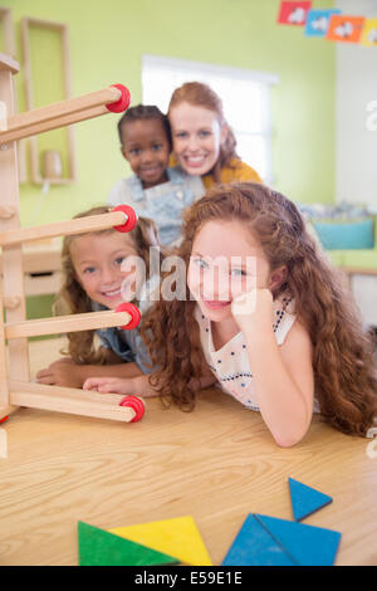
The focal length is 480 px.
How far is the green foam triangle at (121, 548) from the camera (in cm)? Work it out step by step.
Edges: (77, 558), (179, 562)
Physical span ≈ 10.6 cm
Span in pixels = √((179 - 77)² + (562 - 558)²) = 102 px
Distance = focal length · physical span / span in pixels = 480 · 10.6 / 102 = 49.9 cm
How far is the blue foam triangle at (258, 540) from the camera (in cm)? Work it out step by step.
Edges: (221, 562), (294, 562)
Physical span ≈ 7.5 cm
Span in pixels = 294 - 221 = 73 px
Distance = focal length · physical span / span in pixels = 480 · 7.5 / 73 = 49.3 cm
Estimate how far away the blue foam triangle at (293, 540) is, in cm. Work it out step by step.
Edges: (257, 518), (341, 537)
Physical span ≈ 9.1 cm
Span in pixels = √((341 - 257)² + (537 - 518)²) = 86 px
Distance = focal length · physical span / span in pixels = 480 · 9.1 / 86 = 50.8 cm
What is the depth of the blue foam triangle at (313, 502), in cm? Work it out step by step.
Edges: (290, 499), (332, 499)
Physical span ≈ 5.2 cm
Span in pixels = 332 - 290 = 42 px
Distance = focal length · physical span / span in pixels = 480 · 5.2 / 42 = 59.4 cm
